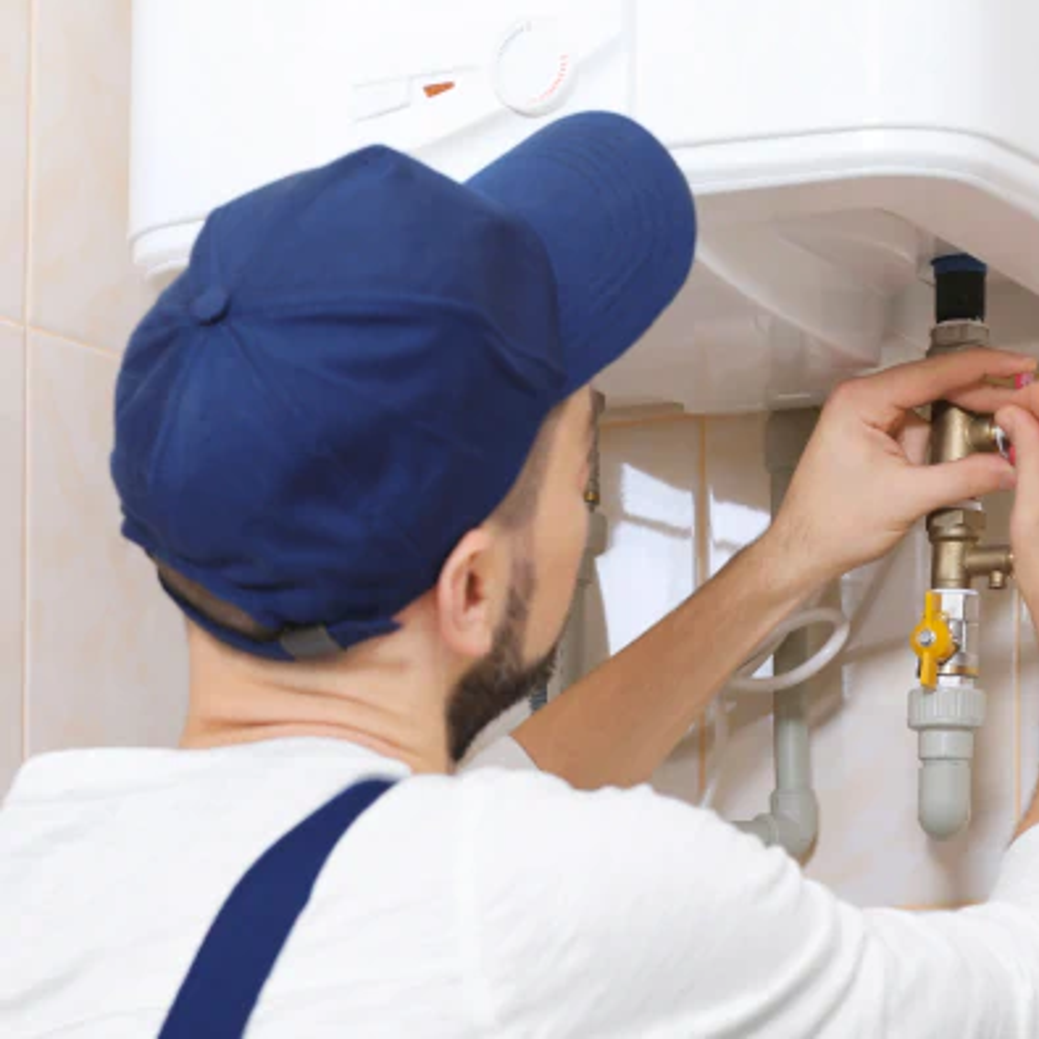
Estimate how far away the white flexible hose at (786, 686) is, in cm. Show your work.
Endpoints: (895, 552), (699, 803)
Actual span ≈ 18.9 cm
Apparent span = √((895 - 699)² + (803 - 552)²) = 318 px
Focal length ≈ 4280 px
Depth = focal length × actual span / apparent span = 4280 × 18.9 / 318 = 254.4 cm
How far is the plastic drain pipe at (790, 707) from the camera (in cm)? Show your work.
Endpoints: (779, 409), (779, 845)
Actual span ≈ 26.1 cm
Apparent span = 845 - 409 = 436 px
Depth = focal length × actual span / apparent span = 4280 × 26.1 / 436 = 256.2 cm
